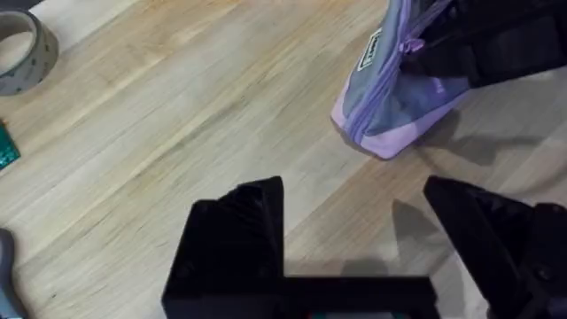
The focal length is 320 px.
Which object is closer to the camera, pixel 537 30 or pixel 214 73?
pixel 537 30

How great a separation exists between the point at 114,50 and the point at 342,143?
0.884 ft

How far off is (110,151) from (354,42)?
27.0 cm

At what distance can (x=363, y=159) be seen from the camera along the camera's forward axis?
29.3 cm

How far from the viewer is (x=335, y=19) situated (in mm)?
348

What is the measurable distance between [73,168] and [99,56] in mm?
131

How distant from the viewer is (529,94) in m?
0.302

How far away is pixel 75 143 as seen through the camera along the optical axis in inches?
12.68

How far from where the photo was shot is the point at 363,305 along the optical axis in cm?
10.1

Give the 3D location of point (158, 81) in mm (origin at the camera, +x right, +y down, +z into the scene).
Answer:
(-129, -86, 339)

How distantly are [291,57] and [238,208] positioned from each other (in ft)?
0.722

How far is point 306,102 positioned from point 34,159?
0.900 ft

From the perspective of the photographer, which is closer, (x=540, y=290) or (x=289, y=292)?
(x=289, y=292)

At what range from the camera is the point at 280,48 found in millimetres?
341

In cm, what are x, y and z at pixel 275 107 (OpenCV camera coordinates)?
(-0.6, -5.4, 31.8)

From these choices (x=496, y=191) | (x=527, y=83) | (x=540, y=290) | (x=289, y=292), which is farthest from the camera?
(x=527, y=83)

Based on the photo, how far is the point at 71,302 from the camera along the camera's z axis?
0.890 feet

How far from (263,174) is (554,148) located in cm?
25.8

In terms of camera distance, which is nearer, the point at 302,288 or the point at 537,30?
the point at 302,288

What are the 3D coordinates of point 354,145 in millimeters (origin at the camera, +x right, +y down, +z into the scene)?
(68, -16, 299)

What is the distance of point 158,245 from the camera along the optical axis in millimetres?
282

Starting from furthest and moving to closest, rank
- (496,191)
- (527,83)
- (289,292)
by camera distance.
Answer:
1. (527,83)
2. (496,191)
3. (289,292)

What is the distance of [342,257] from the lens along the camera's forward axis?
267 mm
